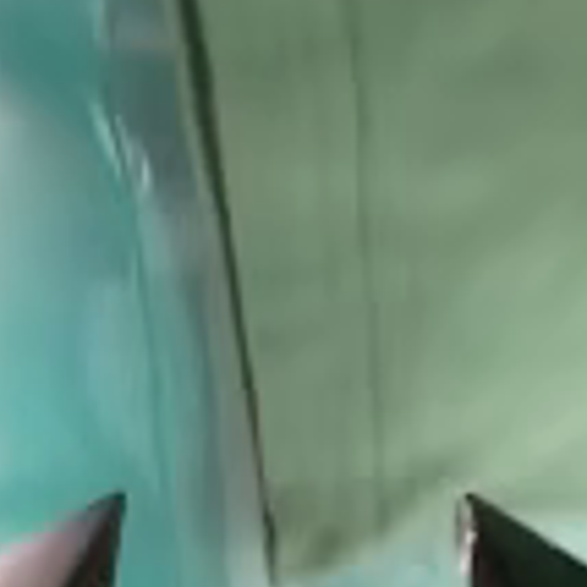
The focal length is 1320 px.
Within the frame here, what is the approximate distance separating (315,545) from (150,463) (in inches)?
1.73

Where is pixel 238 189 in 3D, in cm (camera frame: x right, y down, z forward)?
(-1.0, -1.8, 23.0)

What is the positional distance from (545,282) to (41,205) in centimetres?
9.5

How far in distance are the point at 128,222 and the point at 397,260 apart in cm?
5.0

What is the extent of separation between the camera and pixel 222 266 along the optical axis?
0.240 m

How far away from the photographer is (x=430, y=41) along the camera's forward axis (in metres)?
0.217

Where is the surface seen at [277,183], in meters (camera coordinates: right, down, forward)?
(-0.003, -0.019, 0.231)

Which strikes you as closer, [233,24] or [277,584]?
[233,24]

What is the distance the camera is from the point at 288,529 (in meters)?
0.283

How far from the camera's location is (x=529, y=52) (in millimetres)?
221

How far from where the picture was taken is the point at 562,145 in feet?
0.762

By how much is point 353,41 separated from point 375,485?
0.103 meters

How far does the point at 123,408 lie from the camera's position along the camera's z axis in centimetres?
25.8

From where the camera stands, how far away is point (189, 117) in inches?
8.73

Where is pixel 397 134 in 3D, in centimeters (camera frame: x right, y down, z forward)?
(1.8, -2.7, 22.7)

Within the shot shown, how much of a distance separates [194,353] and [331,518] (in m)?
0.055

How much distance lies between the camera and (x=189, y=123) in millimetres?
222

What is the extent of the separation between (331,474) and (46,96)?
103 mm

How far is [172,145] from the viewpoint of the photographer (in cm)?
22.4
